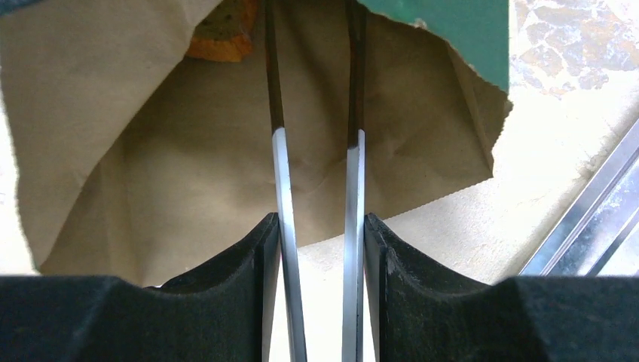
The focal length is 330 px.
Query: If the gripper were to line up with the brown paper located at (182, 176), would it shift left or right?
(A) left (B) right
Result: A
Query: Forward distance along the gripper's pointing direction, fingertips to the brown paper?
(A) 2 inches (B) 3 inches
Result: B
